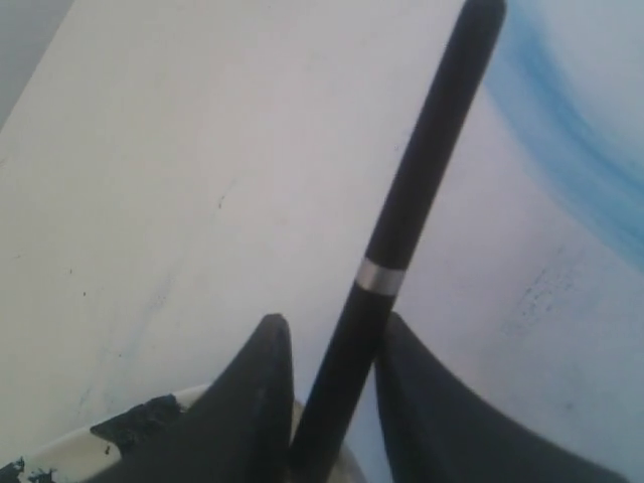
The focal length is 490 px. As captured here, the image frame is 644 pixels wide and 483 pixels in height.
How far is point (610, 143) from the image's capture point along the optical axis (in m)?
0.119

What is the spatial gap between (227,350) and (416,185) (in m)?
0.119

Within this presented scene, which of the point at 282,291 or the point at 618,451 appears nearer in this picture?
the point at 618,451

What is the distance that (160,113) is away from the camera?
9.91 inches

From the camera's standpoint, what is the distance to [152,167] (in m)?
0.247

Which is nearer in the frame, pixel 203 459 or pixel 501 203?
pixel 203 459

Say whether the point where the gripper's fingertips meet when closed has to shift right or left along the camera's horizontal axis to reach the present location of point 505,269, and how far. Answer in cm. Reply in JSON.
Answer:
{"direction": "right", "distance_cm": 4.6}

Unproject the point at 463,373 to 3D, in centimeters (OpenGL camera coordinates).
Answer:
(3.7, -4.0, -13.0)

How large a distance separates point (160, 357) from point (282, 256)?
0.078 m

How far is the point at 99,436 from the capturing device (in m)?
0.194

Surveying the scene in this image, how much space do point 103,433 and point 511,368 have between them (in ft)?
0.508

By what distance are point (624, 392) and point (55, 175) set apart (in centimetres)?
31.8

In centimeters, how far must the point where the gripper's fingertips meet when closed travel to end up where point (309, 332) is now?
4.5

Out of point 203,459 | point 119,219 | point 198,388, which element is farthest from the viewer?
point 119,219

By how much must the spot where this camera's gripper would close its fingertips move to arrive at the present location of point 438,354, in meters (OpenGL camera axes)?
(0.030, -0.003, -0.015)

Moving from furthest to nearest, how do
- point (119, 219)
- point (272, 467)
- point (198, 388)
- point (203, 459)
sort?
point (119, 219) → point (198, 388) → point (272, 467) → point (203, 459)

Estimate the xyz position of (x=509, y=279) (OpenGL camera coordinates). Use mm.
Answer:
(48, -15, -127)

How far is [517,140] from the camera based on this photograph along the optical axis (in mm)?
134

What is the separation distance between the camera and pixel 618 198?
4.56 inches

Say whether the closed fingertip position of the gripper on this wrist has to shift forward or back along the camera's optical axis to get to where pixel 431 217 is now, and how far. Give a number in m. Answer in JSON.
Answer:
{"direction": "forward", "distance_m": 0.025}

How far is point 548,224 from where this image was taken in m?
0.124

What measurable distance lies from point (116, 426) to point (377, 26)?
17.3cm

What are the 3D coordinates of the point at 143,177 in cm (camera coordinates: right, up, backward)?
(-8.9, 2.1, -25.0)

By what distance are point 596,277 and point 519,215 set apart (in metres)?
0.023

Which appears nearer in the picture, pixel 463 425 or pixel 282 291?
pixel 463 425

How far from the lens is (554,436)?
0.114 metres

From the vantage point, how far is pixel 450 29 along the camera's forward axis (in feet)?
0.505
